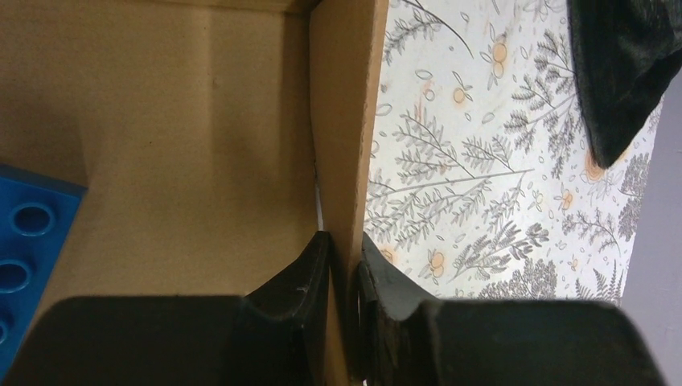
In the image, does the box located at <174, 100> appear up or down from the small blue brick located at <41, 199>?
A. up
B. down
A.
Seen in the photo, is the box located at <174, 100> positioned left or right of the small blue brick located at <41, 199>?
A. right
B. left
A.
